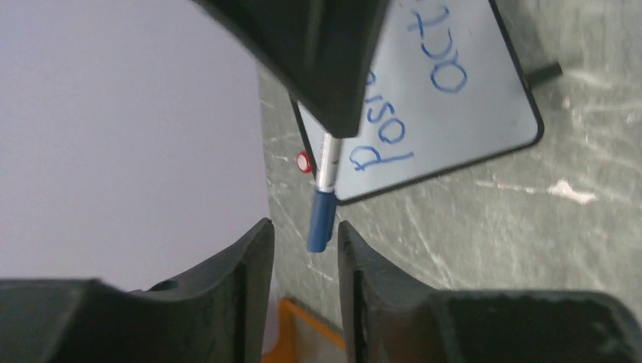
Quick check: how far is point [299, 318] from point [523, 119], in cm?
61.6
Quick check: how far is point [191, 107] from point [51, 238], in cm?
32.5
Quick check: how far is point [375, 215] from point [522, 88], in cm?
27.3
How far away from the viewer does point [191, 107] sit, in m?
0.640
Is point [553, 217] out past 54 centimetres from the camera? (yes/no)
no
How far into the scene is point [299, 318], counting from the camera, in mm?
736
